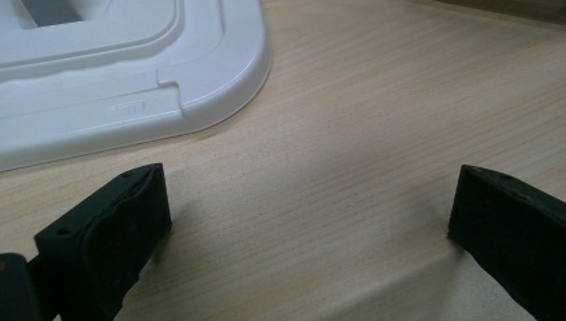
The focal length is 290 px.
Would pixel [271, 211] be farther from the viewpoint than pixel [461, 67]? (Y/N)
N

Can you tell how far pixel [194, 278] is from the camera (meters)?
0.092

Range to pixel [551, 252] (meters)?
0.060

I'd like the distance from the camera to pixel [389, 224]. Measure in meters.
0.099

Please report the distance between the lens and pixel [174, 103]. Measure in meters.
0.108

How far from the camera would you say pixel [535, 63] is (meters)?
0.129

